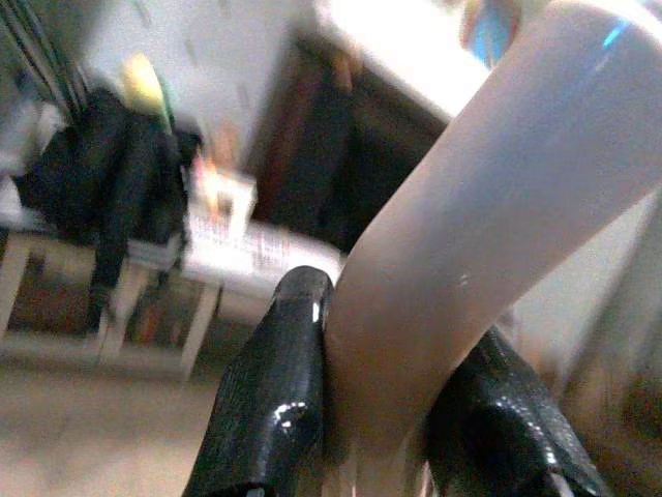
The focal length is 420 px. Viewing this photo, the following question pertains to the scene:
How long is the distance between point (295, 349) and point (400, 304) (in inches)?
0.64

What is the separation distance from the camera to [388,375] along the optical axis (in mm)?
62

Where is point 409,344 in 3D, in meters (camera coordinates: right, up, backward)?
(0.011, -0.014, -0.060)

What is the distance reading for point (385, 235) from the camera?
61 mm

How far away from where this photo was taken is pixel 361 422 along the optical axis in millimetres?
66

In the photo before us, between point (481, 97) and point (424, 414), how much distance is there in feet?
0.159

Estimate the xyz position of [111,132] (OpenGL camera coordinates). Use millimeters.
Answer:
(-403, 209, -777)

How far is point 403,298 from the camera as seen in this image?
0.194 feet

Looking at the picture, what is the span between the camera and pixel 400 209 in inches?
2.42

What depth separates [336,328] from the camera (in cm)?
6.5

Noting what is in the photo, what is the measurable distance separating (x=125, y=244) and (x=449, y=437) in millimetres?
793

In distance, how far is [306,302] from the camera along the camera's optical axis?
0.070 meters

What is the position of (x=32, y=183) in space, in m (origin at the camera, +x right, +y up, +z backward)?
(-0.572, 0.118, -0.812)

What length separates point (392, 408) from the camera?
64 millimetres

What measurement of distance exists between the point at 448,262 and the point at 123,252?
799 millimetres

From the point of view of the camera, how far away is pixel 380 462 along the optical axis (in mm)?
69

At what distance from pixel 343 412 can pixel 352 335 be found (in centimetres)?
1.4
